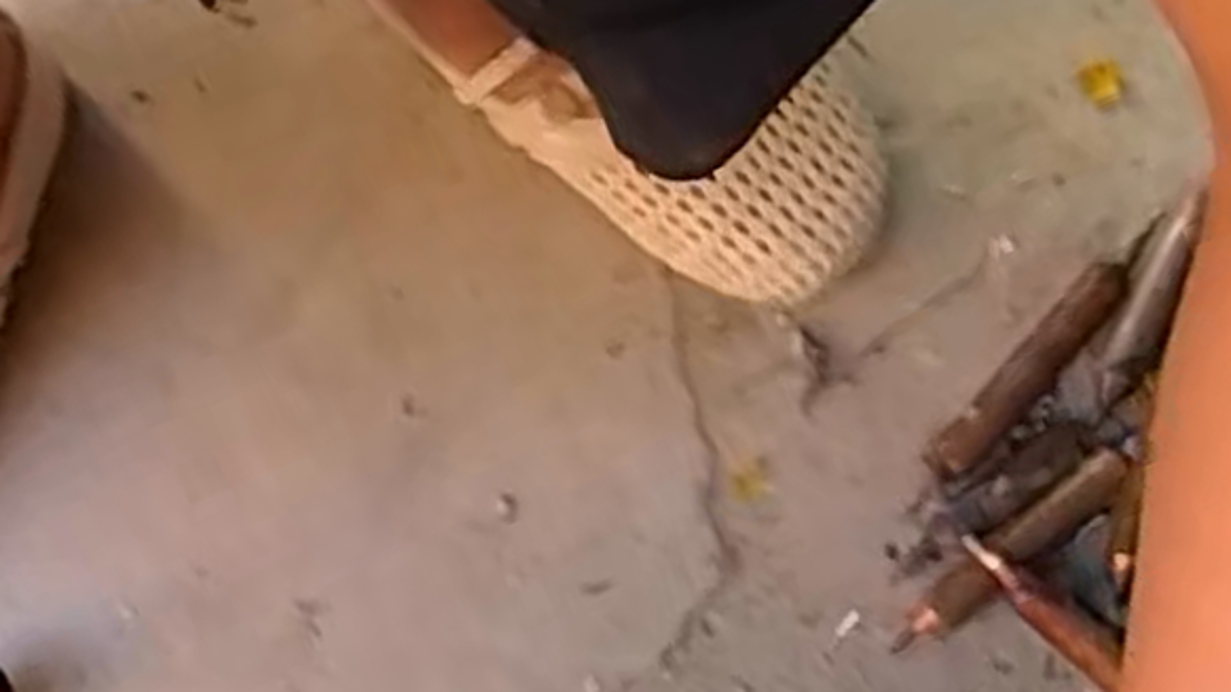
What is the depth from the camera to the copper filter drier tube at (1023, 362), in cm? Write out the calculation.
Edge pixels: (1127, 263), (933, 479)
True span across the line of sight ≈ 11.4 cm
Span in the image = √((1127 - 933)² + (479 - 263)²) = 290 px
Focal length ≈ 1580 px
Depth = focal length · true span / span in the image = 1580 · 11.4 / 290 = 62.1 cm
